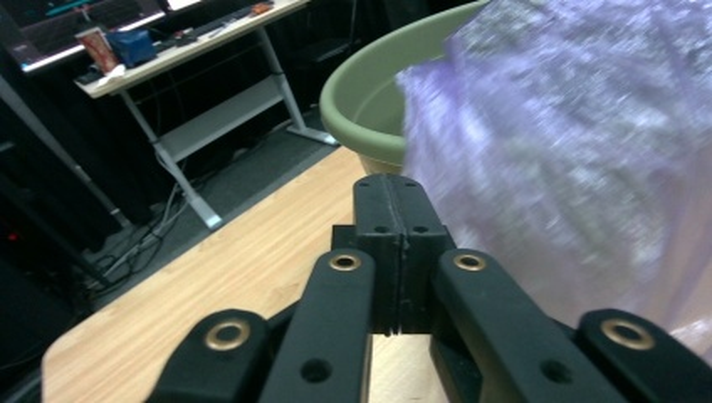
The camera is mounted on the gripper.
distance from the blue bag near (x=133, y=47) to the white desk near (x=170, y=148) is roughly 589 millimetres
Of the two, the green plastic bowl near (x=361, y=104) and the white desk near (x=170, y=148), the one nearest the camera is the green plastic bowl.
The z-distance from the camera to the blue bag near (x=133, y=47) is 1323 millimetres.
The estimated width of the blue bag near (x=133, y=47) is 139 millimetres.
